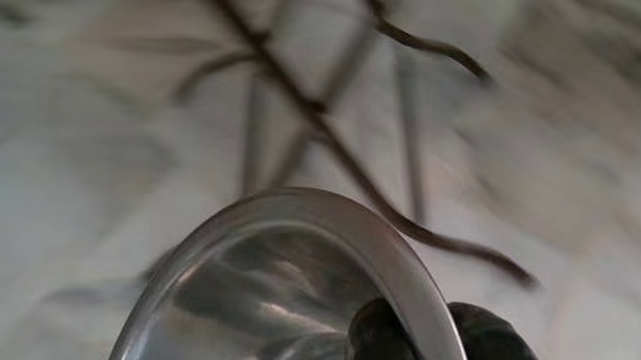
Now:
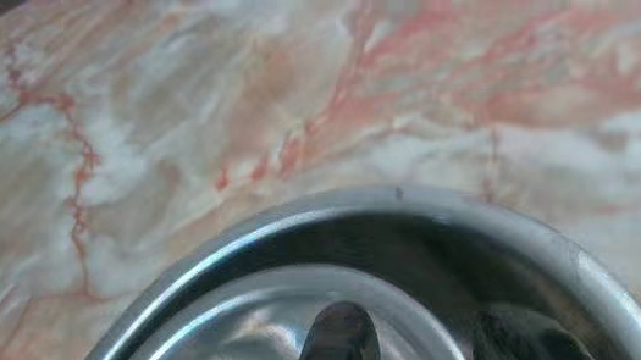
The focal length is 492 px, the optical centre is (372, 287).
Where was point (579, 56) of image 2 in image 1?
out of view
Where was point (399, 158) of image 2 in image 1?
out of view
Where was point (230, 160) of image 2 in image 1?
out of view
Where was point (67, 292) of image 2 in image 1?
out of view
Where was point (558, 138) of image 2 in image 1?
out of view
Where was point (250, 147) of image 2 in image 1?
out of view
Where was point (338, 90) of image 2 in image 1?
out of view
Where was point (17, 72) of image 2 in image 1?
out of view
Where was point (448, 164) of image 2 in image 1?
out of view
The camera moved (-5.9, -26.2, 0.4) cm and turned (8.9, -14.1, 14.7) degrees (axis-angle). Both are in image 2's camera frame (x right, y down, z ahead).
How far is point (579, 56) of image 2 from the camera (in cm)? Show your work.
Match in image 1: out of view, so can't triangulate
Depth by eye ≈ 22.3 cm
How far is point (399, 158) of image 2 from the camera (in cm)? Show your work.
Match in image 1: out of view, so can't triangulate
Depth by eye ≈ 22.8 cm
